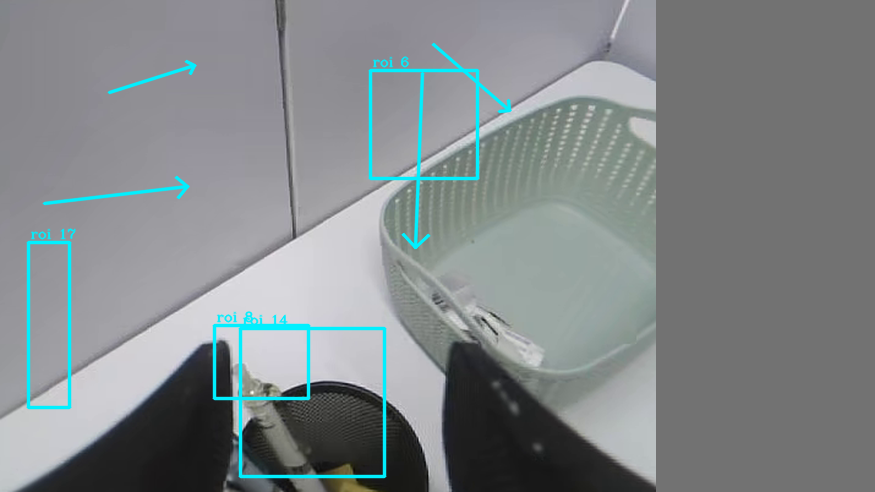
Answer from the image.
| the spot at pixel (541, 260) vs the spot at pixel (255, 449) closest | spot at pixel (255, 449) |
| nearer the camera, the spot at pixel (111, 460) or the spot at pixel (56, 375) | spot at pixel (111, 460) |
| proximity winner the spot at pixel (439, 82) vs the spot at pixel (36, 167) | spot at pixel (36, 167) |
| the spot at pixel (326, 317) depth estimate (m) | 0.42 |
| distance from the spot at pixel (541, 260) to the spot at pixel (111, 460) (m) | 0.41 |
